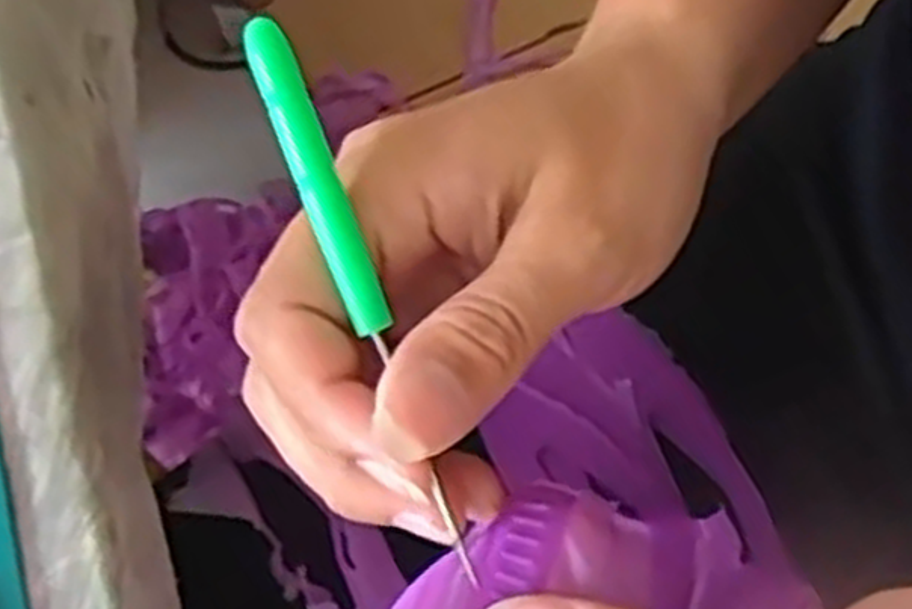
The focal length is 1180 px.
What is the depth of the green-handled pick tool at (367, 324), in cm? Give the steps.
Opposite edges: (251, 14), (477, 585)
Physical size across the line of sight ≈ 11.9 cm
Size in pixels = sqrt((477 - 251)^2 + (585 - 14)^2) = 614 px
Depth = focal length * physical size / size in pixels = 1180 * 11.9 / 614 = 22.9 cm
